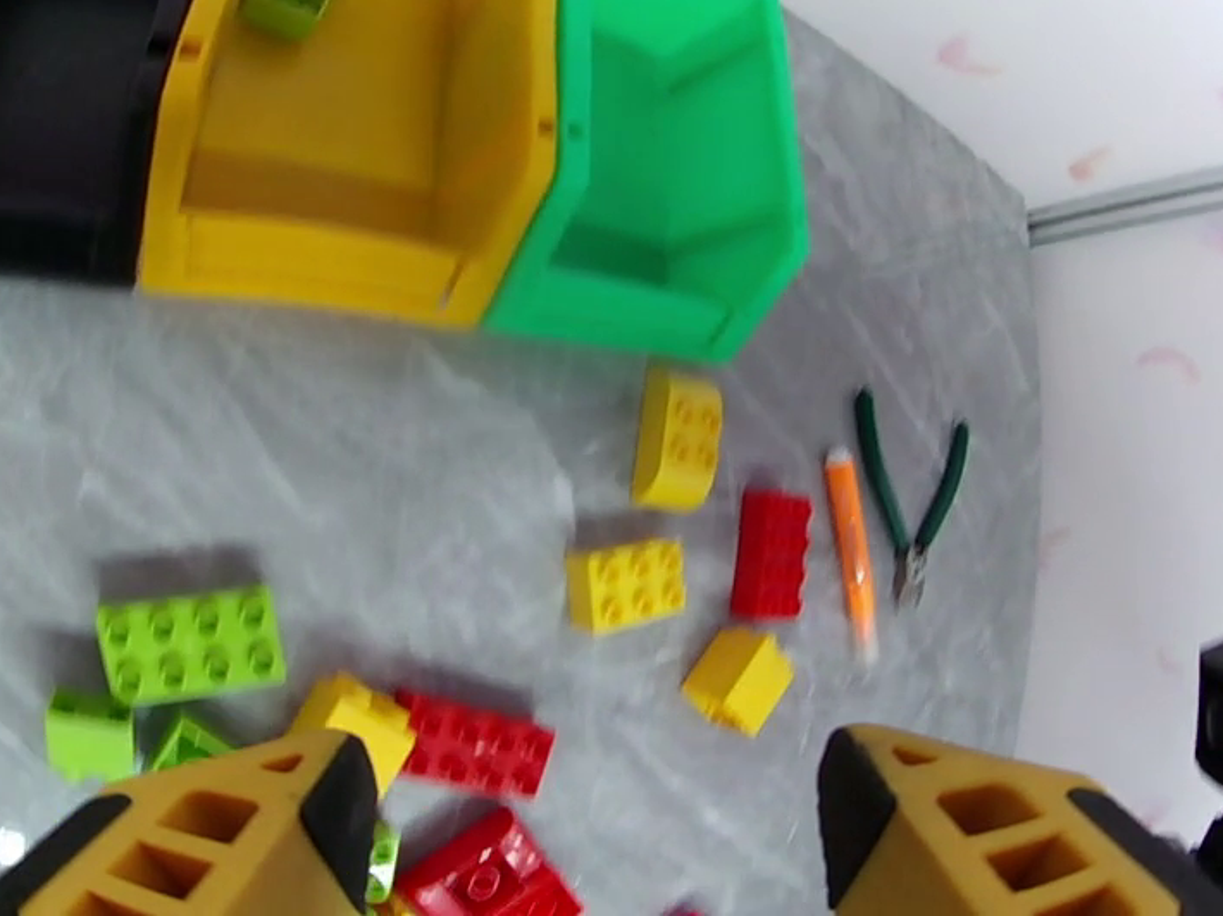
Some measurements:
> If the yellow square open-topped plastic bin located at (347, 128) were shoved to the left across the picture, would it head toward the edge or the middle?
the edge
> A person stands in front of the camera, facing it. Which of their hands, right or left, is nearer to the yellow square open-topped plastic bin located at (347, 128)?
right
